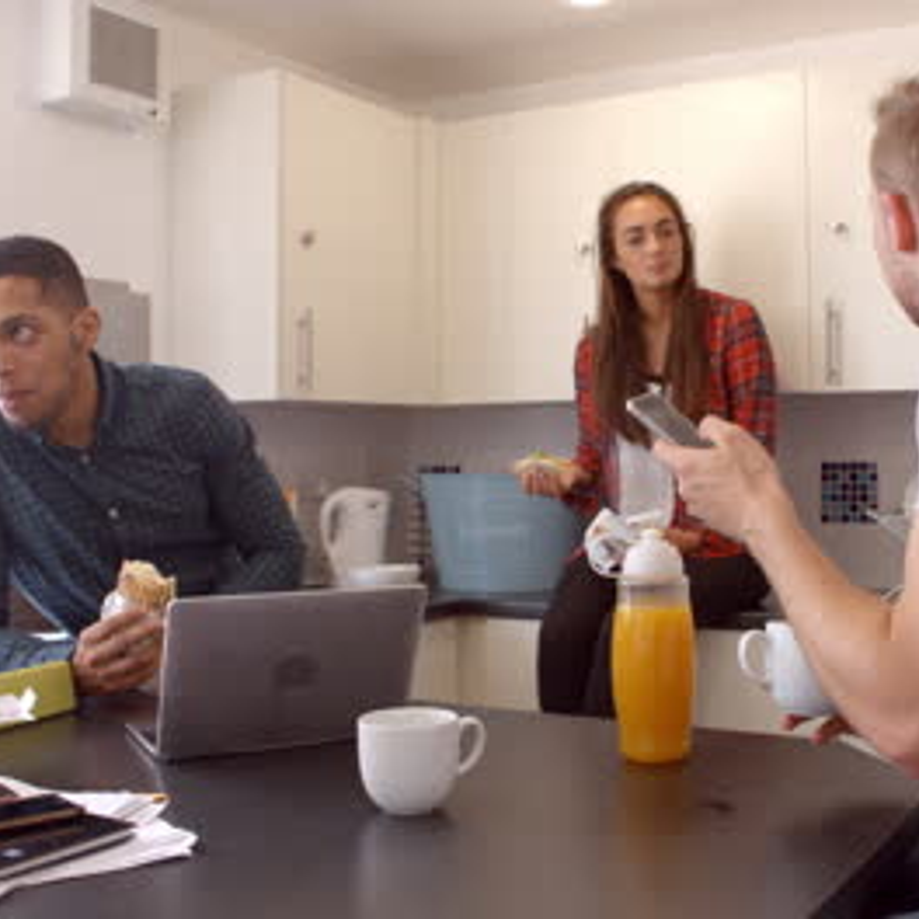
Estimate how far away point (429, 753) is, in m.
0.952
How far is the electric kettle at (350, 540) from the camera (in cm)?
316.8
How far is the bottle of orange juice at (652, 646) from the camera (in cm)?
112.9
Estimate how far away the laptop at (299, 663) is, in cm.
116.5
